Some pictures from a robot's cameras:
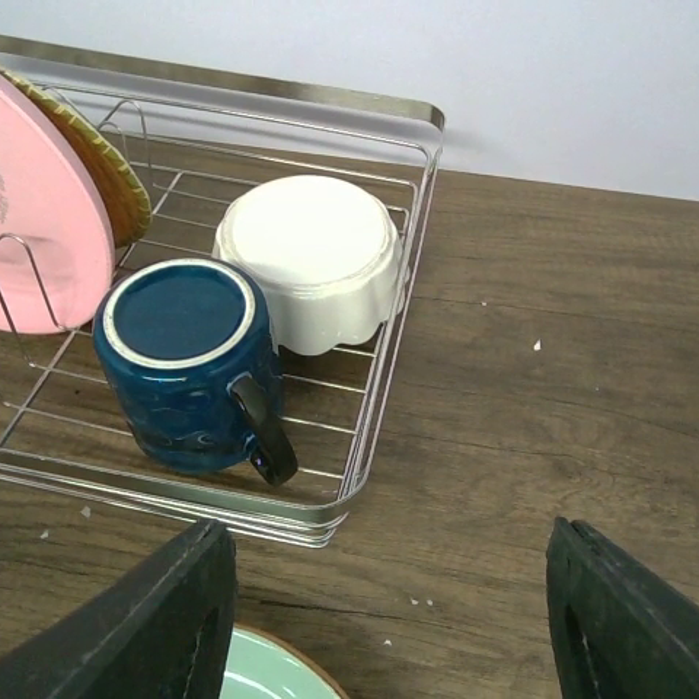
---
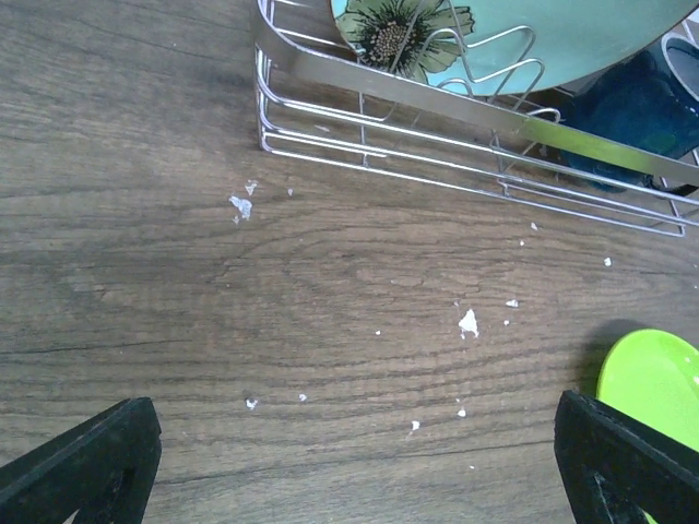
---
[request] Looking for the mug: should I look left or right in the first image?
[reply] Left.
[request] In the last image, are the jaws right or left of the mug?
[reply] Left.
